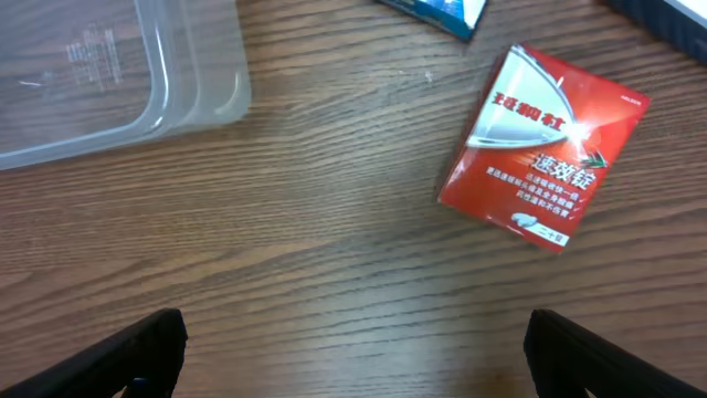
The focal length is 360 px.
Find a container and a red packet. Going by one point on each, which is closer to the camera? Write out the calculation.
Container: pixel (124, 70), depth ≈ 24.4 cm
Red packet: pixel (558, 116), depth ≈ 17.5 cm
Depths: 17.5 < 24.4
Closer: red packet
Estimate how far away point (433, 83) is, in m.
0.211
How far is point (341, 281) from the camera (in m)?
0.245
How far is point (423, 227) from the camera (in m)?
0.228
